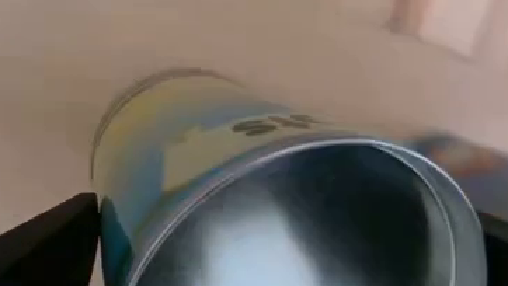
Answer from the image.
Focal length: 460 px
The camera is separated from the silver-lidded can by 87 mm.
